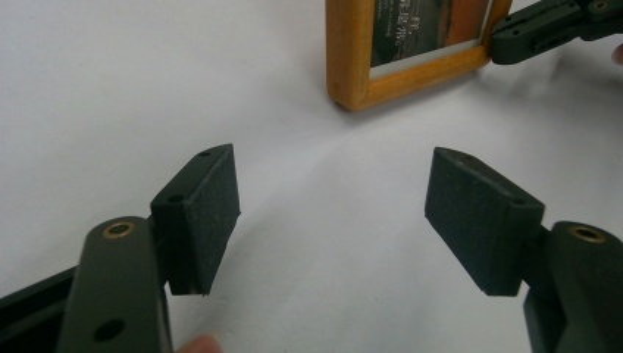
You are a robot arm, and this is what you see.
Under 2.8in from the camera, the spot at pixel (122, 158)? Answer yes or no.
no
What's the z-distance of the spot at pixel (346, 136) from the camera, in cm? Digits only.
16.2
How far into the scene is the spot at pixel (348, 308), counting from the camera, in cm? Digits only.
11.9
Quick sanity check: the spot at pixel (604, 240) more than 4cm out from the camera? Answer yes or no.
yes
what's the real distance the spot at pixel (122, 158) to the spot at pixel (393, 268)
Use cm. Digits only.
12.1
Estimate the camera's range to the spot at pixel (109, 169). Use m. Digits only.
0.127
